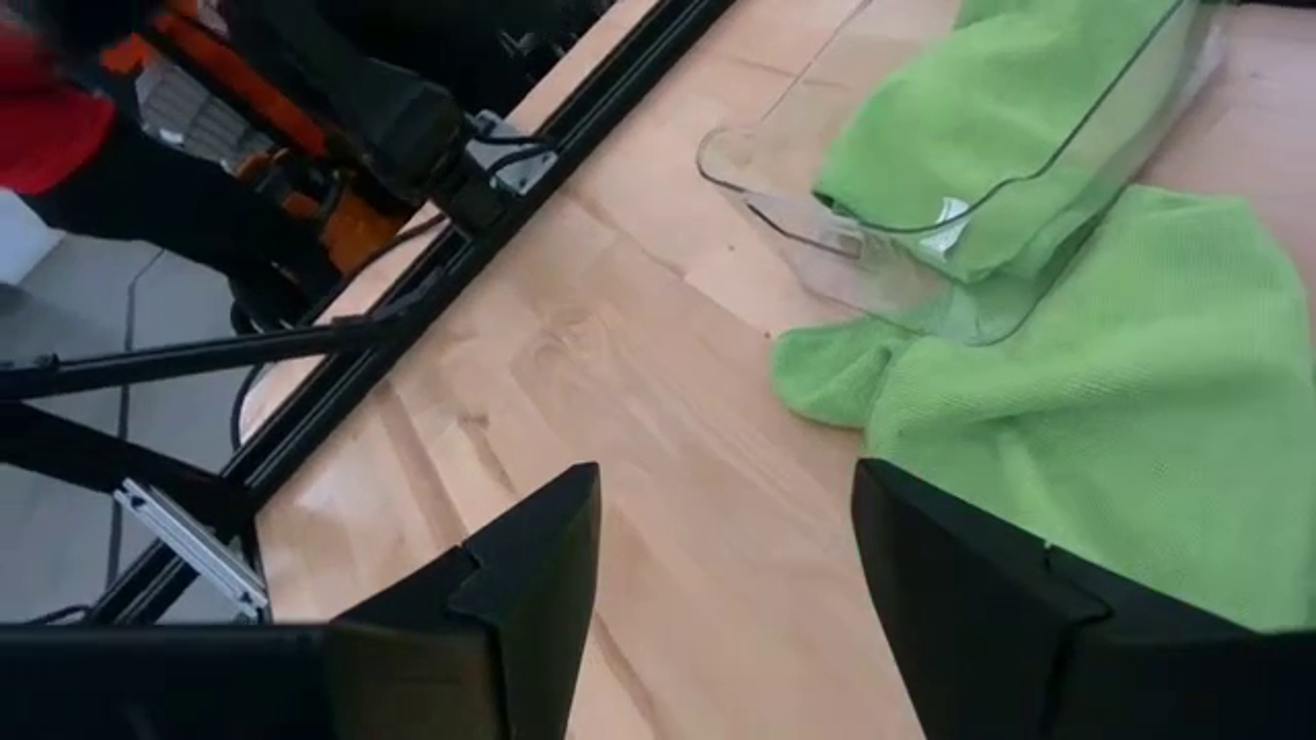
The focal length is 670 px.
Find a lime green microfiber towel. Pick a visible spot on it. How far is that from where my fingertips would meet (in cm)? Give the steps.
Where the fingertips would meet: pixel (725, 488), depth ~ 10.9 cm
Lime green microfiber towel: pixel (961, 134), depth ~ 35.9 cm
Ahead = object depth - fingertip depth = 35.9 - 10.9 = 25.0 cm
Right of the fingertips ~ 15.3 cm
Down from the fingertips ~ -15.0 cm
Total distance = sqrt(ahead**2 + right**2 + down**2) = sqrt(25.0**2 + 15.3**2 + (-15.0)**2) = 32.9 cm
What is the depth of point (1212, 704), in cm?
4.5
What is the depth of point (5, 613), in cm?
278.1
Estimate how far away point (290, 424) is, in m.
0.633
